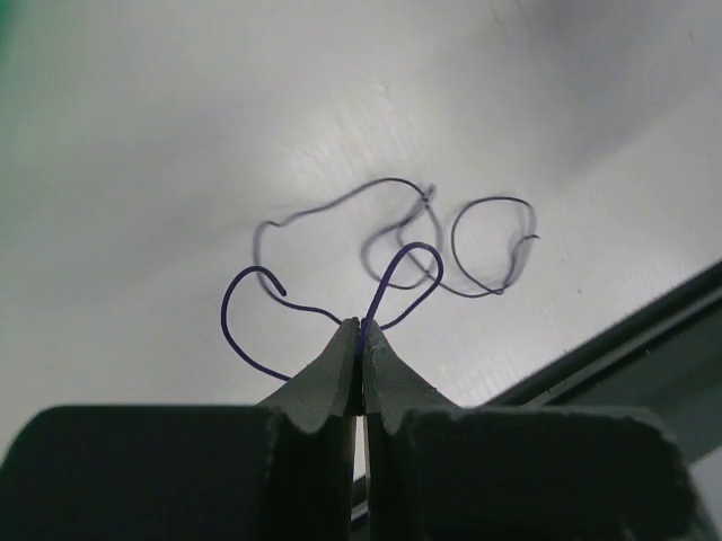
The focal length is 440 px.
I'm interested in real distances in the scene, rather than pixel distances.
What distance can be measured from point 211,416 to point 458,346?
0.950 ft

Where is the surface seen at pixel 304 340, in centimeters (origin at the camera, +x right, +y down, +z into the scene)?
(-3.8, 4.0, 28.2)

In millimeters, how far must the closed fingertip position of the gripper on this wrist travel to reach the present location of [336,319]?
135

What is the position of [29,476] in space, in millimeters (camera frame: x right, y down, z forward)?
(-23, 14, 30)

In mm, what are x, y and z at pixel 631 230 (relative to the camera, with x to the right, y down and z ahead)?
(195, -34, 319)

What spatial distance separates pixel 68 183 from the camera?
23.2cm

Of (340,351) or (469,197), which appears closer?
(340,351)

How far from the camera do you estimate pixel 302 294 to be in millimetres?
275

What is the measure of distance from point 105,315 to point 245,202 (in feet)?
0.338

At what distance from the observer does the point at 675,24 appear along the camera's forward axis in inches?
11.37

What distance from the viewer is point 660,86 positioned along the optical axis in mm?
297

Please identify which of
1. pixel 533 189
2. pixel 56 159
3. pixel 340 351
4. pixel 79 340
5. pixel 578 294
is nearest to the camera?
pixel 340 351

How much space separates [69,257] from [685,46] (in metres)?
0.408

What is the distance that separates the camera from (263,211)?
258 mm

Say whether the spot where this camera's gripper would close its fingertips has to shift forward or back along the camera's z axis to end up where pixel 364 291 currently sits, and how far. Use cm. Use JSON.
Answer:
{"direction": "forward", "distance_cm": 13.4}

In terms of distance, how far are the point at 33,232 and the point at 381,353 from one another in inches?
8.85

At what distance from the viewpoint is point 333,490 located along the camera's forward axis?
55mm

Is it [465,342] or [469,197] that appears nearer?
[469,197]

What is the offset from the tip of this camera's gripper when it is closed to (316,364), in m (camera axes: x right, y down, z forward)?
(-0.009, 0.003, -0.049)

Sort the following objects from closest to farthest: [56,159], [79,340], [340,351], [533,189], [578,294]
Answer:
[340,351] < [56,159] < [79,340] < [533,189] < [578,294]

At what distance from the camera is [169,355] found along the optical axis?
26.6 centimetres

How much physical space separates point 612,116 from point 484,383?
0.667ft

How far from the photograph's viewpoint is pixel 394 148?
0.874 feet

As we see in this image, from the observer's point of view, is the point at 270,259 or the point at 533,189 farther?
the point at 533,189

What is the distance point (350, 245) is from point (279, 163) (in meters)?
0.064

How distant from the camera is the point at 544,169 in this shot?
29.2cm

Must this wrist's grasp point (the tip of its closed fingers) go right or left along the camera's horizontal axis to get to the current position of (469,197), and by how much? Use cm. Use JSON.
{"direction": "right", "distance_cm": 7.0}
